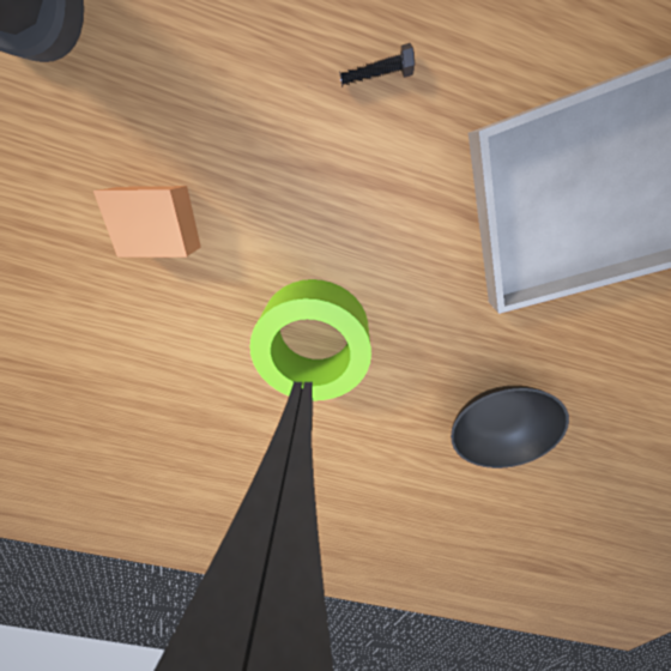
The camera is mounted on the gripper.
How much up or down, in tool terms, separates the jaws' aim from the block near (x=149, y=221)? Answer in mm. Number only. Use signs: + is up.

53

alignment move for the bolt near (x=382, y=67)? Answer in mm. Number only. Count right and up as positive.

[45, 153]

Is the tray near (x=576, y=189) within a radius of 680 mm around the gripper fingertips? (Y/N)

Y

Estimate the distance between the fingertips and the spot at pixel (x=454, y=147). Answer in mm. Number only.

232

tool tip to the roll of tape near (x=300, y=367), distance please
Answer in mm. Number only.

195

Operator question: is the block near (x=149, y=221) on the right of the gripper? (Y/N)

N

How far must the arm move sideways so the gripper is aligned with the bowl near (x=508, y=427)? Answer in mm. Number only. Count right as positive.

228

